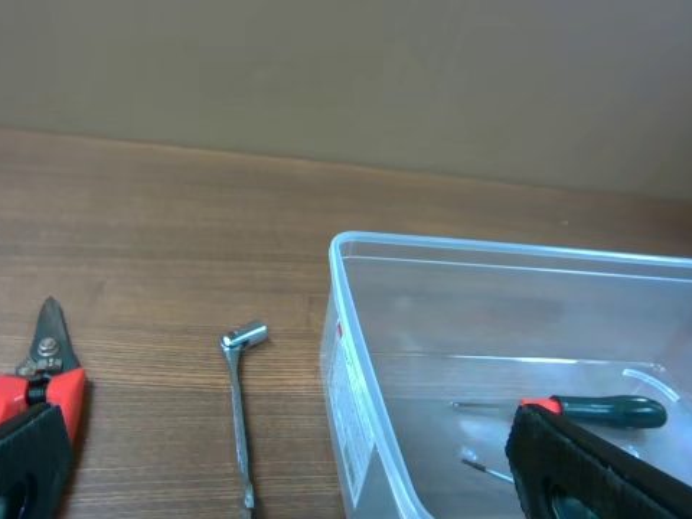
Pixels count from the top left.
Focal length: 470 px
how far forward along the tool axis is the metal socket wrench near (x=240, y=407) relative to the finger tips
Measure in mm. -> Around 148 millimetres forward.
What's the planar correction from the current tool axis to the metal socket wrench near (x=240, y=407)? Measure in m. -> You'd move 0.032 metres to the left and 0.135 metres down.
